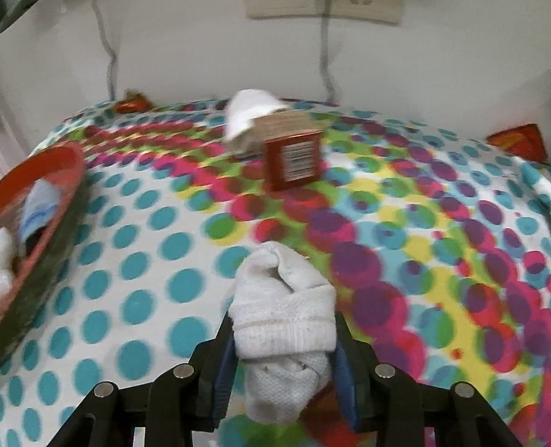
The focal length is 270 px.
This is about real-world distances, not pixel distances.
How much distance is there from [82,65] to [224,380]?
0.57 metres

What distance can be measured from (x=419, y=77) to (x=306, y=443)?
1.099ft

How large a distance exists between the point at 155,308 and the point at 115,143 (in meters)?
0.27

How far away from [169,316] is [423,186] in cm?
20.6

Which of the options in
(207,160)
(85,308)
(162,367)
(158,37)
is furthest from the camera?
(158,37)

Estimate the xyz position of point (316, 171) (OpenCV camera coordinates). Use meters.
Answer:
(0.031, -0.040, 0.201)

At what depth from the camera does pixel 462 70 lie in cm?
21.3

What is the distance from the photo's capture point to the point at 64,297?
153 millimetres

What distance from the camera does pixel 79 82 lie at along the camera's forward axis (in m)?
0.39

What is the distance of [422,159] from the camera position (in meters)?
0.22

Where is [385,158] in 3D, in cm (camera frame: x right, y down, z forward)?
(9.7, -6.0, 22.5)

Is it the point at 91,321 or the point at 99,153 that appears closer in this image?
the point at 91,321

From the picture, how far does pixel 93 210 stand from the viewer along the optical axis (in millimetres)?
216

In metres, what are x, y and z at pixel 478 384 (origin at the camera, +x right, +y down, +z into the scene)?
(0.104, 0.080, 0.093)

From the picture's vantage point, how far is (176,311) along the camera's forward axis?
142 mm

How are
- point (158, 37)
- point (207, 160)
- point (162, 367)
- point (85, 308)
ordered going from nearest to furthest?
1. point (162, 367)
2. point (85, 308)
3. point (207, 160)
4. point (158, 37)

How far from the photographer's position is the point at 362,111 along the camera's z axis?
0.29 metres

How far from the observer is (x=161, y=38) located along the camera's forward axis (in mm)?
298

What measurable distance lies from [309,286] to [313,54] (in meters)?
0.28

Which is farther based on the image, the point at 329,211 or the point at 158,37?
the point at 158,37

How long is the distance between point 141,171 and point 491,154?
375mm

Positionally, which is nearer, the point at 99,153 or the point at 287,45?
the point at 287,45

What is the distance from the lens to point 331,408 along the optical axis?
10.0 cm
